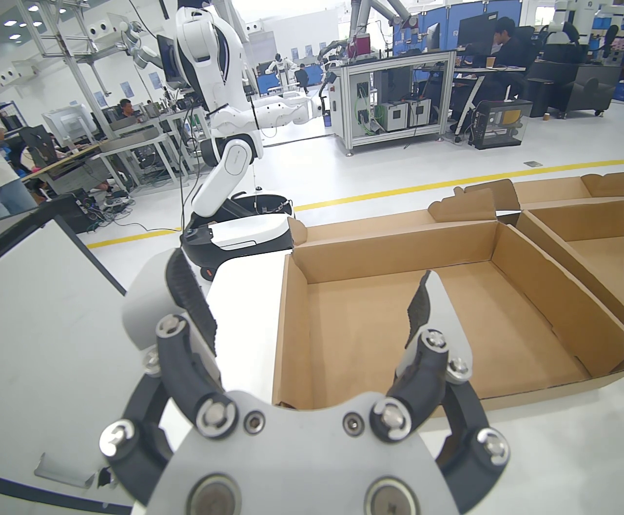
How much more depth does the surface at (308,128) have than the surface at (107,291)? 3.69 meters.
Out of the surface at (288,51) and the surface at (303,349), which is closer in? The surface at (303,349).
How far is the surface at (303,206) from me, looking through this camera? 2.18 meters.
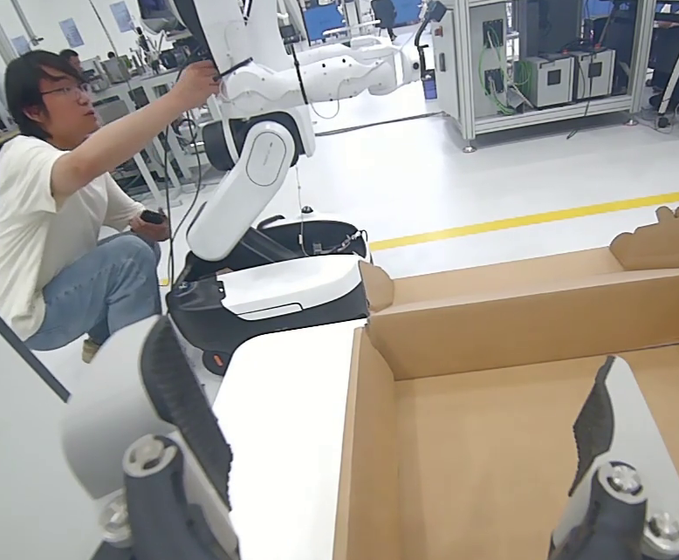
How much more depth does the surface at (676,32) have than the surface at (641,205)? 0.58 meters.
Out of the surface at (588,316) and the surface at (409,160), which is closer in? The surface at (588,316).
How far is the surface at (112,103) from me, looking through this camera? 3.30 meters.
